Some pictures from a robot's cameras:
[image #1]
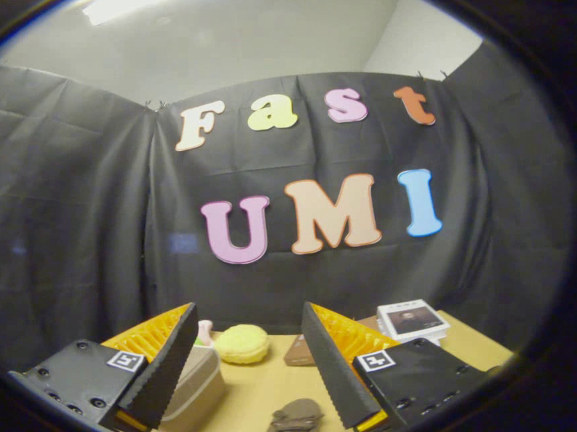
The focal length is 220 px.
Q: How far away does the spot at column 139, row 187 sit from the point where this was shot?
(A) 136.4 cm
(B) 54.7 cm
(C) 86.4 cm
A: C
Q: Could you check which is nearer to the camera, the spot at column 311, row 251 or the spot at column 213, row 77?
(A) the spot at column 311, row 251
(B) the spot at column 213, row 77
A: A
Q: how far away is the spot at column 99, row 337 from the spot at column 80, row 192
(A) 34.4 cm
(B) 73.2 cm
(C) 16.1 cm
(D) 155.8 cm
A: B
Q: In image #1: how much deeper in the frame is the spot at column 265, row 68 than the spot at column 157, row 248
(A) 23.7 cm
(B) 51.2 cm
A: A
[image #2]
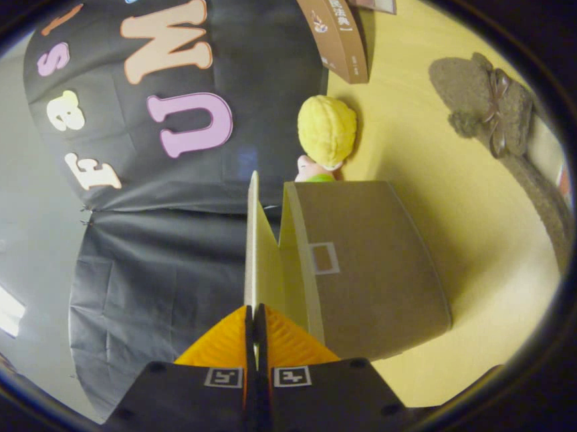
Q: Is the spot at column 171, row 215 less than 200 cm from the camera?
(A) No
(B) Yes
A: B
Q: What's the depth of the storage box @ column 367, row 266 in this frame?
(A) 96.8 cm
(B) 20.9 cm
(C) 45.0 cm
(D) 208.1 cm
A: B
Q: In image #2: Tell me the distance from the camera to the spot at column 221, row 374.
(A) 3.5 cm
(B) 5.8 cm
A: B
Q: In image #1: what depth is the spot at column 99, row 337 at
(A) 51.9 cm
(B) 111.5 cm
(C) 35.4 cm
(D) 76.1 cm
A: A
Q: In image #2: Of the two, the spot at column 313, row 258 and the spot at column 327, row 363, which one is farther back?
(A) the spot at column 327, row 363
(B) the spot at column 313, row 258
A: B
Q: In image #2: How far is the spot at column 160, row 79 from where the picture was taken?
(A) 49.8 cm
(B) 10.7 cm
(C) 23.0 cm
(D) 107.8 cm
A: A
